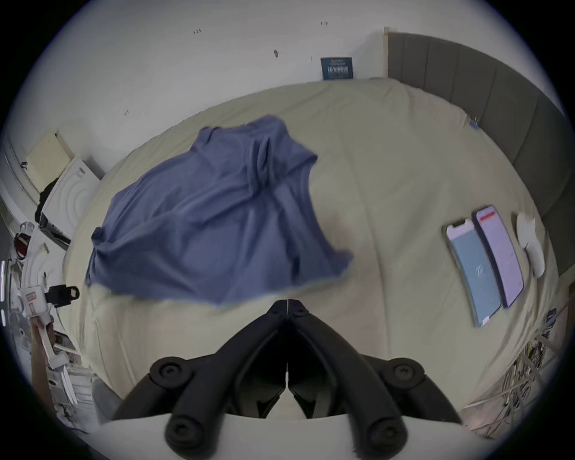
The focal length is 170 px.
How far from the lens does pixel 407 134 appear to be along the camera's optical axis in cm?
25.3

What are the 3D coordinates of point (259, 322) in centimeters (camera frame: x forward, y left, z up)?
(8.1, 1.5, -4.9)

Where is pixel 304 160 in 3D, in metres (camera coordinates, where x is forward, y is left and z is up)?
(0.249, -0.026, 0.108)

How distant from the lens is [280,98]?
471 mm

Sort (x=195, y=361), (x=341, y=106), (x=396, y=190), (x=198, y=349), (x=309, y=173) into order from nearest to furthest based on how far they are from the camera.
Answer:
(x=195, y=361) → (x=198, y=349) → (x=396, y=190) → (x=309, y=173) → (x=341, y=106)

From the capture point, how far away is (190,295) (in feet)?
0.58

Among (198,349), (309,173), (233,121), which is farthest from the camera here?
(233,121)

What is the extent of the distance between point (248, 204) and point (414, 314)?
0.767 feet

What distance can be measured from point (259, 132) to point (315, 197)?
0.22 metres

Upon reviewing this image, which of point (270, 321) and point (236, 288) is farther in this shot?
point (236, 288)

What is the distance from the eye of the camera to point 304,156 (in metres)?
0.25

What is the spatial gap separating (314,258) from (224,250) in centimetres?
10.7

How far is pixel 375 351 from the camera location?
113 millimetres

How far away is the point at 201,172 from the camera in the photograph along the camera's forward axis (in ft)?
0.96

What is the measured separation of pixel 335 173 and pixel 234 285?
196 mm

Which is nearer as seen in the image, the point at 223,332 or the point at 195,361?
the point at 195,361

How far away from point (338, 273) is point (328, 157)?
182 mm

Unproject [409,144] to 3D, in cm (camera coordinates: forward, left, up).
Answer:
(23.6, -22.7, 15.9)

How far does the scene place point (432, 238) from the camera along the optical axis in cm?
15.4

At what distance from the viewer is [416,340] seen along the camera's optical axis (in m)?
0.11

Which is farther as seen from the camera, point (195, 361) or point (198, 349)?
point (198, 349)

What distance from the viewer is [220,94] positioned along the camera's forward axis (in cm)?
70.8

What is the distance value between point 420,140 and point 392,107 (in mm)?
172
